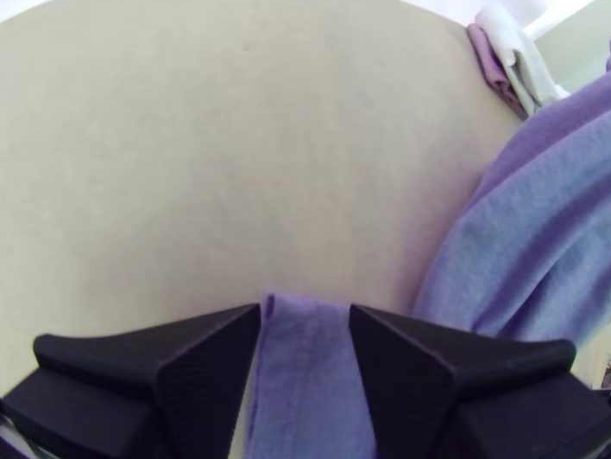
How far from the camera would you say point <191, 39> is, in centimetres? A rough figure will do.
The camera is 14 centimetres from point <191, 39>.
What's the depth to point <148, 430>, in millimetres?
The camera is 34 millimetres from point <148, 430>.
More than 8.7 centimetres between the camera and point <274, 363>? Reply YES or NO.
YES.
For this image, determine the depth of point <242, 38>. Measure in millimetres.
It's roughly 156 millimetres from the lens.
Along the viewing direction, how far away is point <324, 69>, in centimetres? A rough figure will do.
It's about 17 centimetres away.
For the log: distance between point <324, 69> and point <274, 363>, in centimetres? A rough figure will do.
17 centimetres
